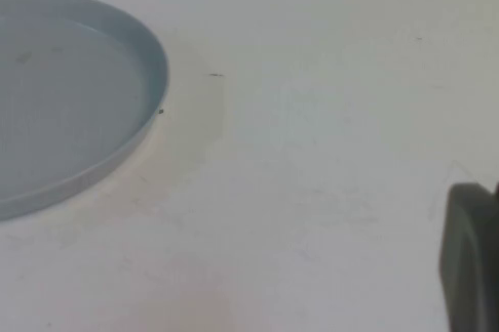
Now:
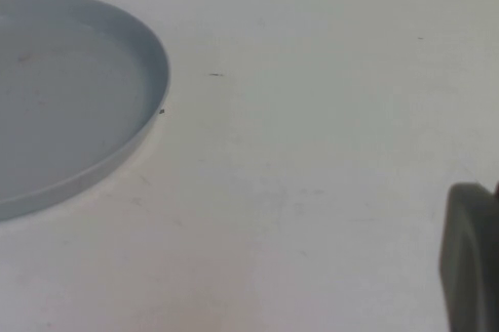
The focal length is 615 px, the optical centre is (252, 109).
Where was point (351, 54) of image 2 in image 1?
[350, 55]
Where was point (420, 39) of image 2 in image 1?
[418, 39]
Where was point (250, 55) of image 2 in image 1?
[248, 56]
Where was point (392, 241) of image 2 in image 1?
[392, 240]
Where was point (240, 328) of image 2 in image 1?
[240, 327]
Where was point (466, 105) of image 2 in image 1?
[465, 104]
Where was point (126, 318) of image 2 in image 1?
[126, 318]
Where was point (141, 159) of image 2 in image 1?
[140, 159]
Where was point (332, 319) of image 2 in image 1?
[332, 318]
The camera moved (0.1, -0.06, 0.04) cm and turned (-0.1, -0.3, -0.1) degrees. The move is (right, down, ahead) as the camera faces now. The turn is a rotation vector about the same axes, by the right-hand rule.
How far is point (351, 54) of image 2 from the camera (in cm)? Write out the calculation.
In image 1: (350, 55)
Lens distortion: small
With the camera's turn undone = (350, 55) rotated by (0.1, 0.3, 0.1) degrees = (353, 54)
Shift in x = 353 - 351 = 2 px, too small to triangulate
Depth by eye ≈ 40.0 cm
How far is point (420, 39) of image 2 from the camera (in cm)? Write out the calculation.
In image 1: (418, 39)
Lens distortion: small
With the camera's turn undone = (418, 39) rotated by (0.1, 0.3, 0.1) degrees = (422, 38)
Shift in x = 422 - 420 = 2 px, too small to triangulate
Depth by eye ≈ 42.1 cm
